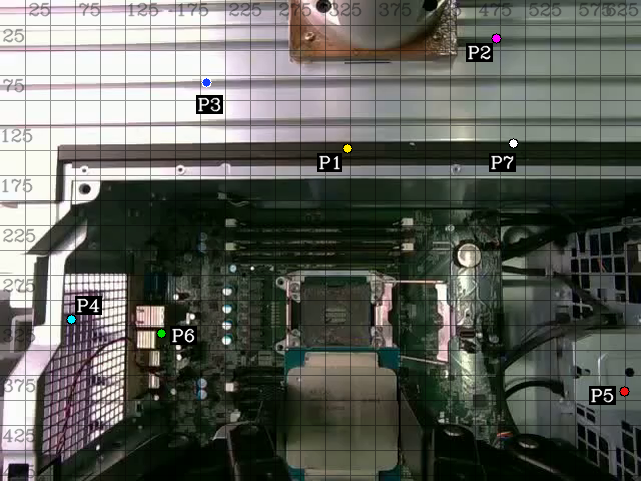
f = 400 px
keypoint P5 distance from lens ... 25.2 cm.
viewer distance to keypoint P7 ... 19.5 cm.
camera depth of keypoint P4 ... 24.3 cm.
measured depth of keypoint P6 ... 32.5 cm.
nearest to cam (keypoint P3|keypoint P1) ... Keypoint P1.
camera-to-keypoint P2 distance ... 36.8 cm.
